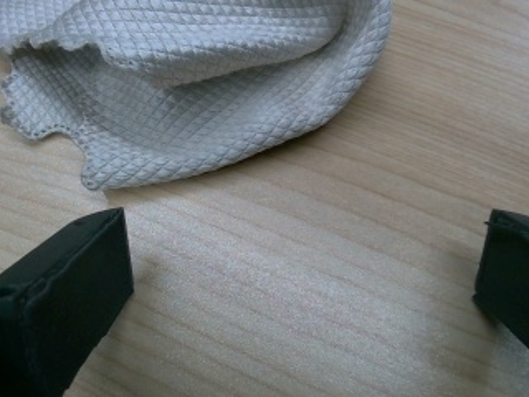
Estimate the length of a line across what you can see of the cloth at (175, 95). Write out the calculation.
True size ≈ 11.3 cm
Edge pixels: (4, 95), (352, 95)
Size in the image = 352 - 4 = 348 px
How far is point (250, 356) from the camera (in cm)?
9.0
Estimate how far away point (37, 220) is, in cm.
10.5
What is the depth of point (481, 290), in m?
0.093
